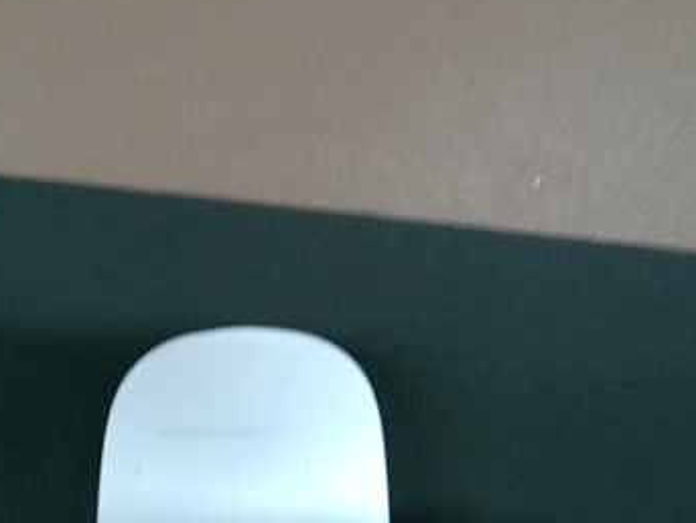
**Which has the larger distance to the camera, the white mouse at <240, 509> or pixel <676, 207>? It may not be in the frame, in which case answer "N/A".**
pixel <676, 207>

**Along the viewing direction, how far away is the square black mat at <561, 388>? I need it in centimetres. Just the number. It may not be in the frame, in which case answer "N/A".**
17.2

